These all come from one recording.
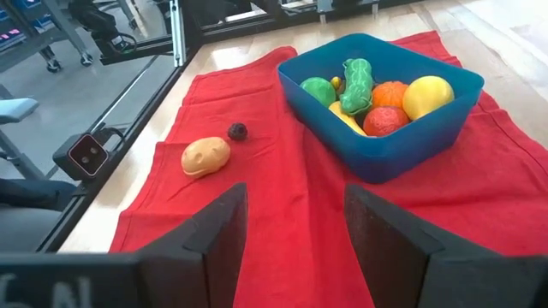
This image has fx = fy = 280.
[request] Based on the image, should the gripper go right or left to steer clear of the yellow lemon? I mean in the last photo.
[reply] left
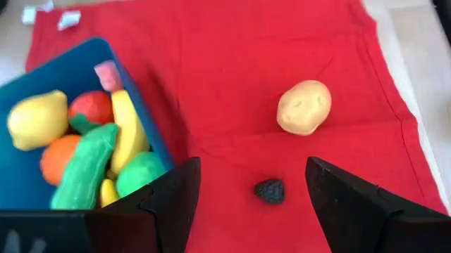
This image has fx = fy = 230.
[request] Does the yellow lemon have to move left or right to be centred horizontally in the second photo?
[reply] right
